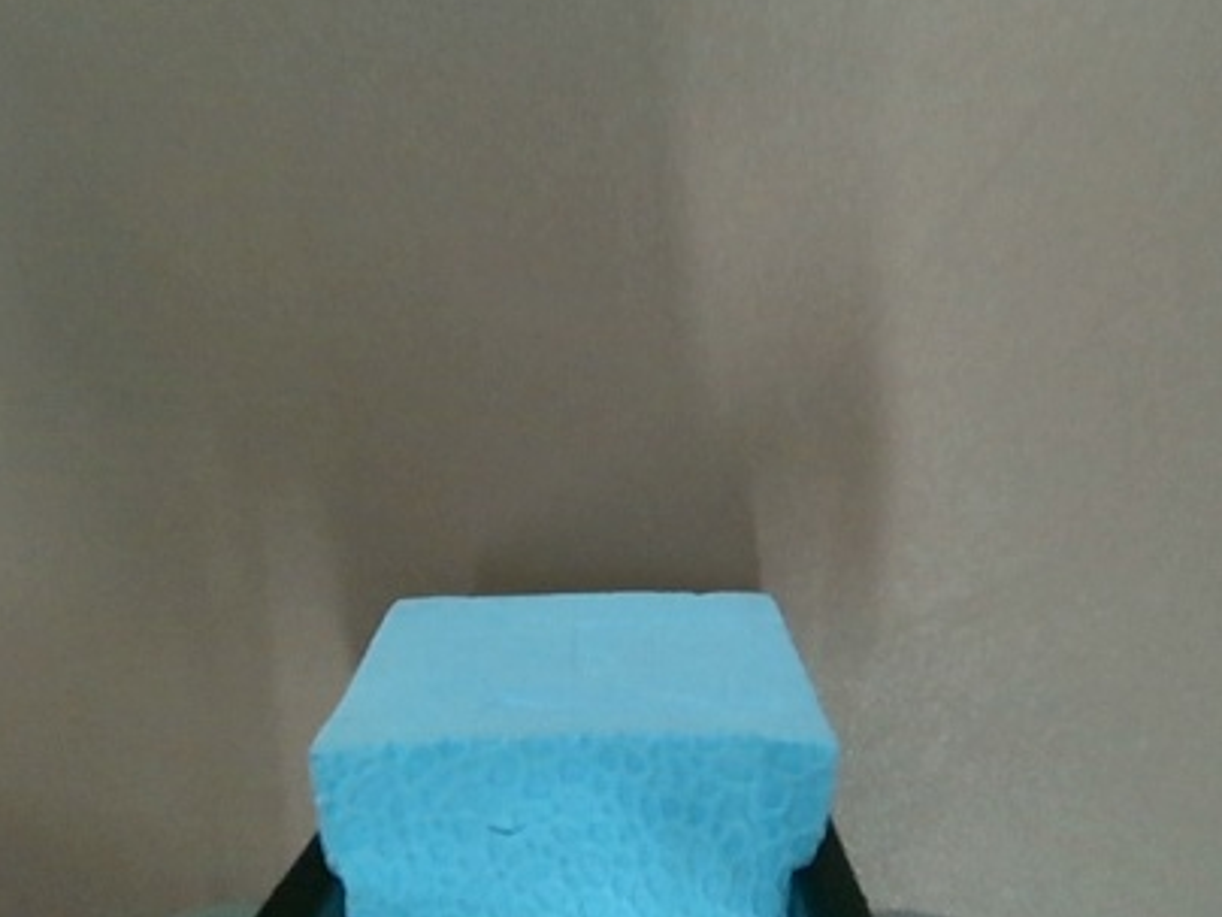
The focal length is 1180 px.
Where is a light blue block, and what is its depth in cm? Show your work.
Position in the image: (576, 791)
Opposite edges: (343, 877), (787, 877)
Apparent size = 787 − 343 = 444 px
Real size ≈ 5.0 cm
Distance = focal length × real size / apparent size = 1180 × 5.0 / 444 = 13.3 cm
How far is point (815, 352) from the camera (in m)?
0.188
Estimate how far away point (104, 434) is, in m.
0.193
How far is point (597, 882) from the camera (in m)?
0.130
